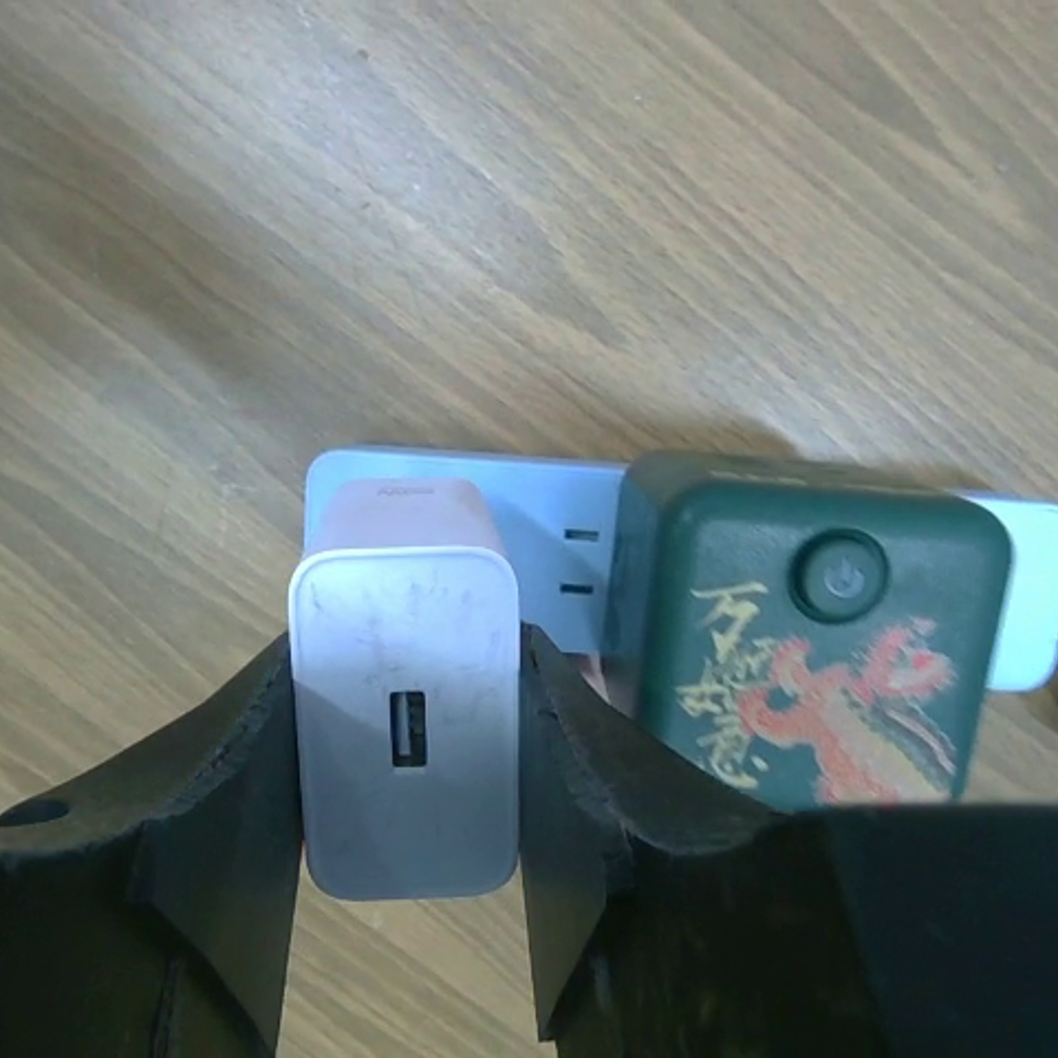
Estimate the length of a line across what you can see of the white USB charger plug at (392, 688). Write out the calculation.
Physical size ≈ 3.1 cm
Edge pixels: (296, 688), (516, 688)
Apparent size = 516 − 296 = 220 px
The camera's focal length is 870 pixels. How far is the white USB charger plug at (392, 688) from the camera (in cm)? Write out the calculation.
Depth = focal length × physical size / apparent size = 870 × 3.1 / 220 = 12.3 cm
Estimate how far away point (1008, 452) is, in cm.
21.3
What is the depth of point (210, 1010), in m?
0.081
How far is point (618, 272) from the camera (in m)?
0.213
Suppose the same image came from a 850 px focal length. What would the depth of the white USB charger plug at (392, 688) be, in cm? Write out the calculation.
Depth = focal length × physical size / apparent size = 850 × 3.1 / 220 = 12.0 cm
